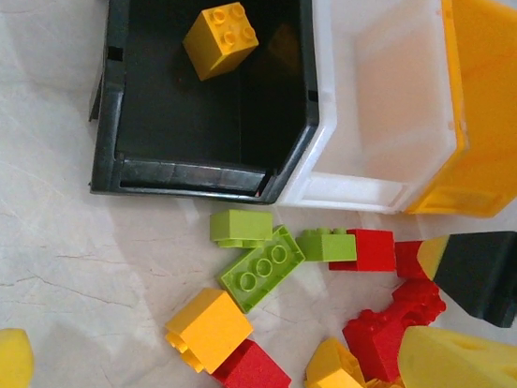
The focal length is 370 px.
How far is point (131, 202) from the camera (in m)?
0.241
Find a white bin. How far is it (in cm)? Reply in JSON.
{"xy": [384, 139], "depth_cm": 30.4}
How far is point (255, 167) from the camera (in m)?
0.232
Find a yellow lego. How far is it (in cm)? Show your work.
Pixel: (210, 328)
Endpoints: (182, 355), (235, 302)
Apparent size = sqrt((235 - 182)**2 + (355 - 302)**2) = 75 px
True size ~ 4.8 cm
Distance from the camera = focal length * true size / apparent size = 370 * 4.8 / 75 = 23.7 cm
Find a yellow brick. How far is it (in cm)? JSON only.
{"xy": [334, 376], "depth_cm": 25.4}
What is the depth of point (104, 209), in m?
0.234
